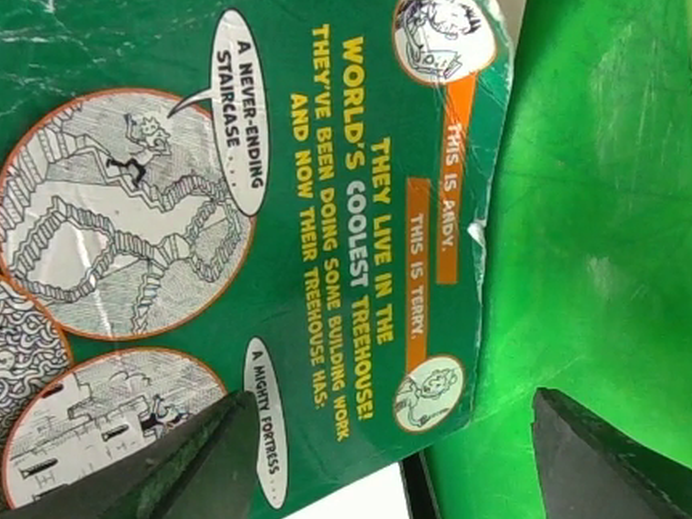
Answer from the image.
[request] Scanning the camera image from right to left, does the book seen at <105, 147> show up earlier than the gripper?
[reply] No
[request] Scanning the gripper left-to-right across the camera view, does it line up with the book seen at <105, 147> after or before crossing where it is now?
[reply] Before
